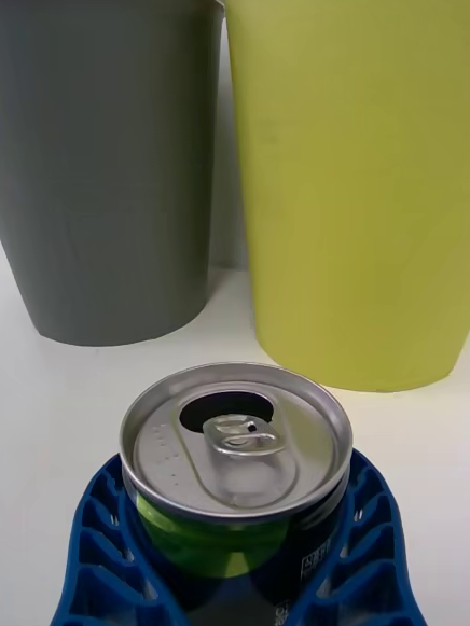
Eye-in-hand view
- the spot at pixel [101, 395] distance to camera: 274 mm
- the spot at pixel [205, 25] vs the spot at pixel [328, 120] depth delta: 59 mm
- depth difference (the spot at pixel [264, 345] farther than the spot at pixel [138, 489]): 226 mm
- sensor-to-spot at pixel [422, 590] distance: 164 mm
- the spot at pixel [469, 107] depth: 186 mm
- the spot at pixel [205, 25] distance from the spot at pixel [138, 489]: 274 mm
